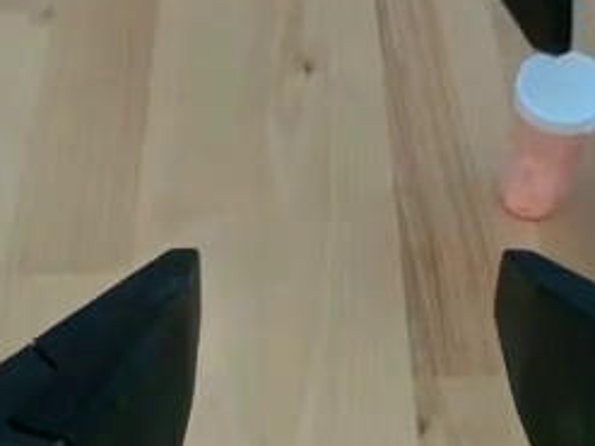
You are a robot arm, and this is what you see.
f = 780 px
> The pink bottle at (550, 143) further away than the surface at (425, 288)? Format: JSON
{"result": false}
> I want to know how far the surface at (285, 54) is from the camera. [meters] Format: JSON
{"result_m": 0.317}
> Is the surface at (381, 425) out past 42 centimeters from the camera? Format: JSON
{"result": false}
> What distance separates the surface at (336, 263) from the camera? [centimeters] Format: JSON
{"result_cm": 27.0}
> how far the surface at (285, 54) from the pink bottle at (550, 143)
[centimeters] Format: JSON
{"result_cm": 12.7}
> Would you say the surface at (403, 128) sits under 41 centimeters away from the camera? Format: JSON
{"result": true}
